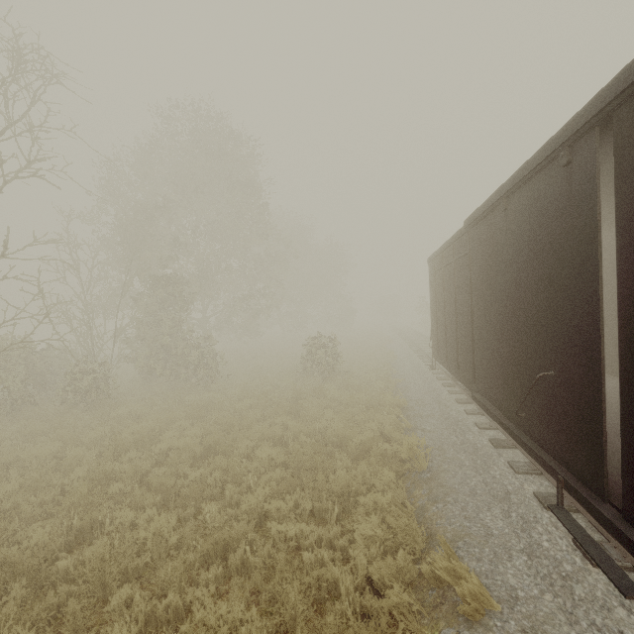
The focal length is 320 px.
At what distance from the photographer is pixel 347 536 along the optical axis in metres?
4.99

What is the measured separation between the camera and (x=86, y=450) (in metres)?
8.62

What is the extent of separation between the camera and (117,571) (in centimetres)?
449

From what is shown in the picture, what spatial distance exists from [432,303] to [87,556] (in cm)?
1086

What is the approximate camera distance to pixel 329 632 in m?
3.45

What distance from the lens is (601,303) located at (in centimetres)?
283

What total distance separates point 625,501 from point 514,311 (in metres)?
2.55

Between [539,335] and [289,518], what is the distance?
490 centimetres

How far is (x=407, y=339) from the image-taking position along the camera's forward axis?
27.8 metres

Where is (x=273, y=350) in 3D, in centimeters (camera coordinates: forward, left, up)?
(2661, 362, -279)

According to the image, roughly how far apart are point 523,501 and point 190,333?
14.9 metres

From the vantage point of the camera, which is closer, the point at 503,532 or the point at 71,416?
the point at 503,532

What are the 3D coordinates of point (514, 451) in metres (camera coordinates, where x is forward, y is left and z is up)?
(6.56, -4.09, -2.78)

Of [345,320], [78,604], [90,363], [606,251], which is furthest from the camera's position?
[345,320]

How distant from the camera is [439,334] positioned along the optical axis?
34.0ft

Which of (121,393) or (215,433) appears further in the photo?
(121,393)

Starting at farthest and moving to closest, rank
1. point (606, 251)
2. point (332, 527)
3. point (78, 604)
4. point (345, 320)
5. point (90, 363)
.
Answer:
point (345, 320) → point (90, 363) → point (606, 251) → point (332, 527) → point (78, 604)

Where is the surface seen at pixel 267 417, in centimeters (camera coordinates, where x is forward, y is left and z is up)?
(1074, 166, -341)

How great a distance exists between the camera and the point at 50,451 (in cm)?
843

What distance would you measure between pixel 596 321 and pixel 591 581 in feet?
9.79

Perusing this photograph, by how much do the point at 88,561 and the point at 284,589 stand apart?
2731mm

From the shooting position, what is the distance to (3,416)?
1138cm

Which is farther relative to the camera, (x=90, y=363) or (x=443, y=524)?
(x=90, y=363)
